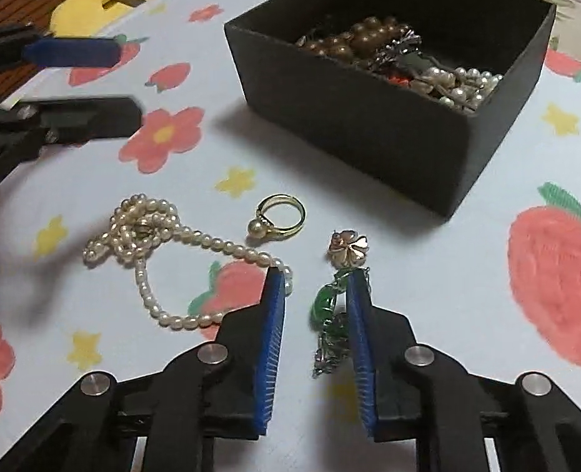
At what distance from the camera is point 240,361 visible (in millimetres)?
86

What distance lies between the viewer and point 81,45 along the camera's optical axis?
0.177 m

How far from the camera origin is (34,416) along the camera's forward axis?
13.0 cm

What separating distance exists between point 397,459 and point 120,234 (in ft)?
0.491

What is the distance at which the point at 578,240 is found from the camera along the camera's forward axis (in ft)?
0.434

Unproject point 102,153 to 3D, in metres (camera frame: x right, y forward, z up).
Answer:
(-0.117, 0.215, 0.048)

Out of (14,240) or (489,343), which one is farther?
(14,240)

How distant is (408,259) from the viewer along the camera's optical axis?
14.6 centimetres

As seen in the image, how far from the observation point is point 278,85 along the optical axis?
168 millimetres

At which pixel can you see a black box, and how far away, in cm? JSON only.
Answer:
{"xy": [380, 114], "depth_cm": 13.4}

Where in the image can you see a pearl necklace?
[148,239]

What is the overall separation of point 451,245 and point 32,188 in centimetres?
24.6

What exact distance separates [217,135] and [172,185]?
0.039m

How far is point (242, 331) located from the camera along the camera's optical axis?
0.096 m

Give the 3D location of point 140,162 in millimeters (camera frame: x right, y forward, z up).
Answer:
(-85, 203, 39)

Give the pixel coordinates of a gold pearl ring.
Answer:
[278, 215]

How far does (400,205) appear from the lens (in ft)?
0.524

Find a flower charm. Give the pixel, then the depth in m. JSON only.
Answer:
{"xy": [348, 248], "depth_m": 0.147}

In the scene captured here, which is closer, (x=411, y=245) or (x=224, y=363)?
(x=224, y=363)

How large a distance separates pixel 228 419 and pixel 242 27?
0.172m

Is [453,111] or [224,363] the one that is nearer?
[224,363]
